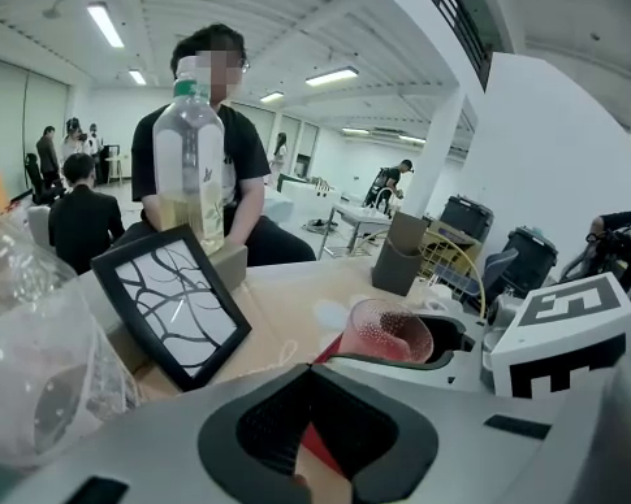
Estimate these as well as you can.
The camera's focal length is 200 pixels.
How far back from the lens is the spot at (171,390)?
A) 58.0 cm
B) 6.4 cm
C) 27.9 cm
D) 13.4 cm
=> D) 13.4 cm
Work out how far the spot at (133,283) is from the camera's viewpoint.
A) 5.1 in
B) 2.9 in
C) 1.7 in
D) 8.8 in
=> A) 5.1 in
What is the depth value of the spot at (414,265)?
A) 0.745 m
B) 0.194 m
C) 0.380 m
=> C) 0.380 m
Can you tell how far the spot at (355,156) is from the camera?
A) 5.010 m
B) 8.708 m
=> A) 5.010 m
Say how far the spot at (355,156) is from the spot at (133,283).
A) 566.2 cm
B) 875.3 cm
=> A) 566.2 cm
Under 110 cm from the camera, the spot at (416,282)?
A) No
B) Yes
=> B) Yes
